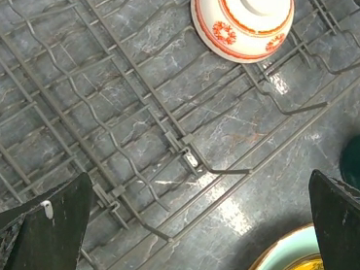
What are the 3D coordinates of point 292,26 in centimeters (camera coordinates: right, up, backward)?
(13.1, 12.6, -43.4)

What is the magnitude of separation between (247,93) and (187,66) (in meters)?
0.079

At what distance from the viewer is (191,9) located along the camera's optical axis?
407 mm

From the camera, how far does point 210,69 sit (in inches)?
15.99

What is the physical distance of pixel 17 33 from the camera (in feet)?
1.171

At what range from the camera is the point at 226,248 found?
15.31 inches

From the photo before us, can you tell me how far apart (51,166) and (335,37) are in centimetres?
35.8

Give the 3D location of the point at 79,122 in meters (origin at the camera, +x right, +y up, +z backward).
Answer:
(-0.094, 0.011, -0.363)

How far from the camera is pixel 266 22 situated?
0.365 m

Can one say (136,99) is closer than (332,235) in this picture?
No

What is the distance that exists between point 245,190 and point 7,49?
0.881 ft

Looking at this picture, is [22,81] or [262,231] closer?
[22,81]

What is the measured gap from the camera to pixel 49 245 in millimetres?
112

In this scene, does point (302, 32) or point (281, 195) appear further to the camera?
point (302, 32)

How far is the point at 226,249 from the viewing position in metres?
0.388

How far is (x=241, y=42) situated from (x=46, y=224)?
307mm

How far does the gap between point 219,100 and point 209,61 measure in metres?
0.043

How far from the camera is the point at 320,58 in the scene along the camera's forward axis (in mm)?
429

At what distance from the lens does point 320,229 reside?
133 millimetres

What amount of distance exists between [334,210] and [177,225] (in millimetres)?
272

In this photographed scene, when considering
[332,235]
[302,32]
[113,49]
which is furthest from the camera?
[302,32]

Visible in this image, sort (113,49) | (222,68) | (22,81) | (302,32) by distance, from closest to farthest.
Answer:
1. (22,81)
2. (113,49)
3. (222,68)
4. (302,32)

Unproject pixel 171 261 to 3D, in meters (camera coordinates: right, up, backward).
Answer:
(-0.008, -0.123, -0.372)
